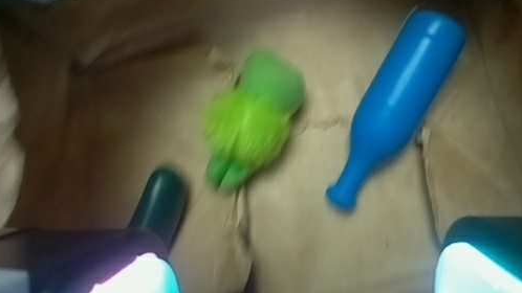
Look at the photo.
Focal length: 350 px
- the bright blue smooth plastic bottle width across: 33 millimetres
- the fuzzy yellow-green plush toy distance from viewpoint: 172 millimetres
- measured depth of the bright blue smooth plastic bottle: 175 millimetres
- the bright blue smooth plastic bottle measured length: 115 millimetres
